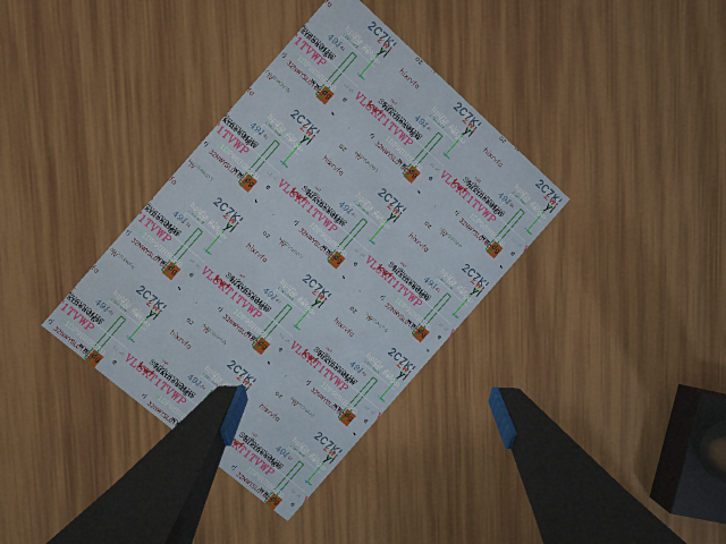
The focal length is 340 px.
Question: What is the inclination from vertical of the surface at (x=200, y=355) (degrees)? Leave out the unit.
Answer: 90

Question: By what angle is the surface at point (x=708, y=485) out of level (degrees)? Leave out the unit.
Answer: 0

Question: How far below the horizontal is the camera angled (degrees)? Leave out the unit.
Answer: 86

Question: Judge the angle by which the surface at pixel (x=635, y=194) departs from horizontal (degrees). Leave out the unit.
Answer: 0

